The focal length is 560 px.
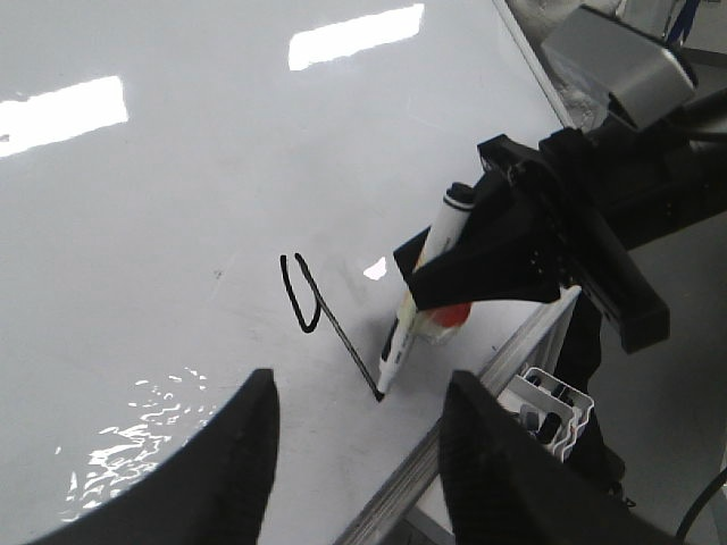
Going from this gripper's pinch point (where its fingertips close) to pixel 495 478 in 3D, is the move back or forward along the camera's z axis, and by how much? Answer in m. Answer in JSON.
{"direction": "back", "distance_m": 0.037}

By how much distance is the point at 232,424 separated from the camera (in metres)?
0.09

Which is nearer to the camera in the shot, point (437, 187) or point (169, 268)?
point (169, 268)

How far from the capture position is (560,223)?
0.26 metres

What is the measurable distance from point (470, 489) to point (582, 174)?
20.5 centimetres

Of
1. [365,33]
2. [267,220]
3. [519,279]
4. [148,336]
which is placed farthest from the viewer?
[365,33]

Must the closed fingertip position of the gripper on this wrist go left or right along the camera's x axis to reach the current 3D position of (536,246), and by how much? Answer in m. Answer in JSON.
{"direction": "right", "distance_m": 0.083}

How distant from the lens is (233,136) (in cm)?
31.8

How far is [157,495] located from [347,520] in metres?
0.25

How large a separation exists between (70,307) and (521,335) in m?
0.31

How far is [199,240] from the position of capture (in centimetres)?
28.8

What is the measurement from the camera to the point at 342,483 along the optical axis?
0.30 meters

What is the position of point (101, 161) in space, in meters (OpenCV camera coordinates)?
(-0.125, -0.042, 0.269)

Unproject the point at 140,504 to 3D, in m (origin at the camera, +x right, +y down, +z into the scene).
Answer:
(-0.026, 0.030, 0.066)

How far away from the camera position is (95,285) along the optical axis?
0.25 metres

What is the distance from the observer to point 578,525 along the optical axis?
6.5 cm

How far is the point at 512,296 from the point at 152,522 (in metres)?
0.25

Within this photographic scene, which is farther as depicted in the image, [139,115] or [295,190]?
[295,190]

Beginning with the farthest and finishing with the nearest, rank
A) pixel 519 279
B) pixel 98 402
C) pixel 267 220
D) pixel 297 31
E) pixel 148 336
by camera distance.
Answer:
pixel 297 31 → pixel 267 220 → pixel 519 279 → pixel 148 336 → pixel 98 402

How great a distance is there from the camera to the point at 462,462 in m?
0.10

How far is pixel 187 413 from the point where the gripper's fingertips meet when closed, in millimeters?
170

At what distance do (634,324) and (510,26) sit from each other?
0.41 m

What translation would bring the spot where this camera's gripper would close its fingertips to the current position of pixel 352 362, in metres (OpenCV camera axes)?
(-0.006, 0.033, 0.209)

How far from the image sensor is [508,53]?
538mm

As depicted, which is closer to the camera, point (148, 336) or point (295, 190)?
point (148, 336)

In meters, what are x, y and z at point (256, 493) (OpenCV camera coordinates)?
(-0.018, 0.040, 0.091)

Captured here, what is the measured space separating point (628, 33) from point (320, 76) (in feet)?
0.67
